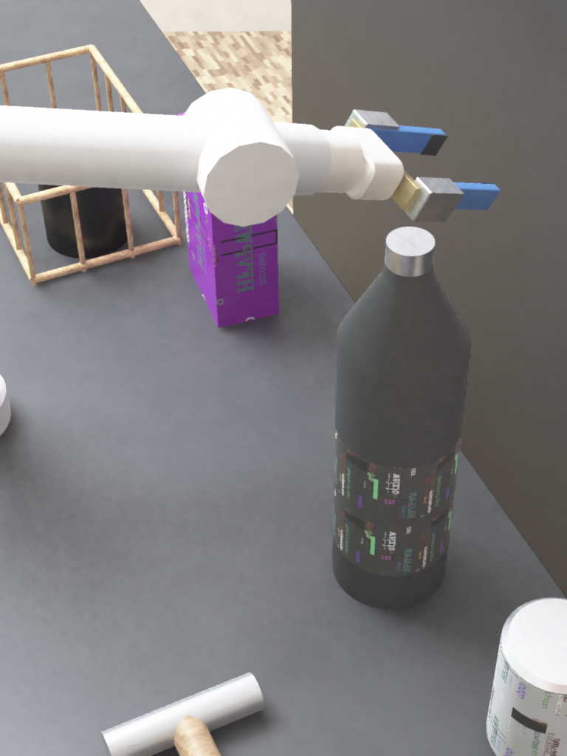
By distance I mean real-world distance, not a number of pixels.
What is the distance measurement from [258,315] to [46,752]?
478 millimetres

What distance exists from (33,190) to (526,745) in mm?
817

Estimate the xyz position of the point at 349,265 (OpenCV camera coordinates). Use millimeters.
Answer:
(105, -179, 2060)

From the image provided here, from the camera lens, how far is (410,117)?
66.72 inches

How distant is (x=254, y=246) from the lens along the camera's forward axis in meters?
1.167

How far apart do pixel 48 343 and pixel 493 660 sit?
1.678 feet

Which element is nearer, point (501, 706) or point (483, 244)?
point (501, 706)

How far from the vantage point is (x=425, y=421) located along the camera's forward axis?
84.2 cm

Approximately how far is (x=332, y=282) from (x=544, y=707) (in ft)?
1.824

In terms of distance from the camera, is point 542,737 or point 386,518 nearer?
point 542,737

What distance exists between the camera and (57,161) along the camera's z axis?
89.8cm

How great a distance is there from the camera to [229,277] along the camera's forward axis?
118.0 cm

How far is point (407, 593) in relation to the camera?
964 mm

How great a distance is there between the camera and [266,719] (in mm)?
907

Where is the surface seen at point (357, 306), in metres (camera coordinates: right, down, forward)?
(0.048, -0.046, 0.836)

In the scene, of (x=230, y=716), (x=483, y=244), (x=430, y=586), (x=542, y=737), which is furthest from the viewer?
(x=483, y=244)

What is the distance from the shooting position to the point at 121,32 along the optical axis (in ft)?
5.381

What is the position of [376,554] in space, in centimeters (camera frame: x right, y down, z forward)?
(6.7, 12.7, 93.5)

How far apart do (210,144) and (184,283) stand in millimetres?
377

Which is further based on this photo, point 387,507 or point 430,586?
point 430,586

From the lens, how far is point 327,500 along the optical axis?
105.7 cm

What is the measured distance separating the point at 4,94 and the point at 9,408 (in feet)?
1.430

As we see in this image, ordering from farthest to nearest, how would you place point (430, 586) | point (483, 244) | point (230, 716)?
point (483, 244) > point (430, 586) > point (230, 716)
